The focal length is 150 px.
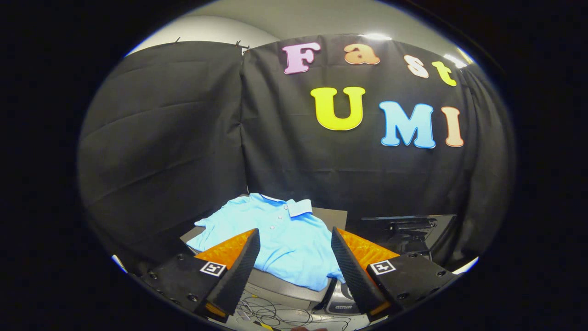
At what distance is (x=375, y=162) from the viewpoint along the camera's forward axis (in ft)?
2.693

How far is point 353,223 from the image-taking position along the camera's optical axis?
3.194 ft

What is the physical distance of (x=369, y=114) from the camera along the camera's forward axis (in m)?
0.750

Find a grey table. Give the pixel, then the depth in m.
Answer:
[338,216], 0.386 m

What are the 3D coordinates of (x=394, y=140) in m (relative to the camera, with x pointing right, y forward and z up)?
(0.566, 0.734, 0.211)

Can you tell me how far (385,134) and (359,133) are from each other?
15.6cm

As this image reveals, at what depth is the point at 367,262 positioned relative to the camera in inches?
2.92

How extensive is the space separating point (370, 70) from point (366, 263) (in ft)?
3.423

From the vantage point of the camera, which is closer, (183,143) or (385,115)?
(183,143)

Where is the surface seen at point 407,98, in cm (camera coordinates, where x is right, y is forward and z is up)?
(64.9, 60.5, 50.1)

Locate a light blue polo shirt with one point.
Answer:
(280, 234)

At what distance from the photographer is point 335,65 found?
70.5 centimetres

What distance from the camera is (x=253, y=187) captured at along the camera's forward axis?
1052mm

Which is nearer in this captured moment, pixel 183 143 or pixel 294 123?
pixel 183 143

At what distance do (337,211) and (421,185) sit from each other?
2.469 ft

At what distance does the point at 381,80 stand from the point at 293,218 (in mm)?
963

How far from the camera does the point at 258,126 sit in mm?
908

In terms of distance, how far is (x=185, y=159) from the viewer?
65.2 cm

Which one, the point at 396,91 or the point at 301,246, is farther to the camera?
the point at 396,91
